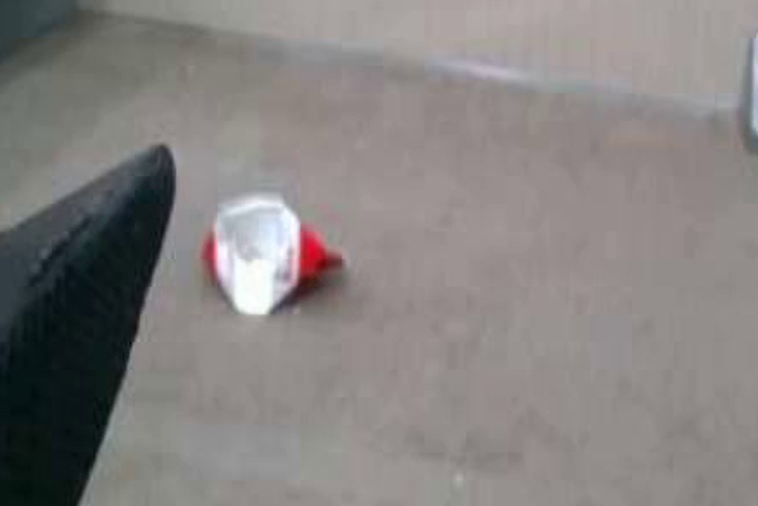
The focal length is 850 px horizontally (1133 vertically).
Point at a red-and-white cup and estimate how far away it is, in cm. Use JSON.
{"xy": [263, 253], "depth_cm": 84.9}
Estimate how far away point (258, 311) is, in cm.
84.3
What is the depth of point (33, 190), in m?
1.009
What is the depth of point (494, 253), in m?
0.973
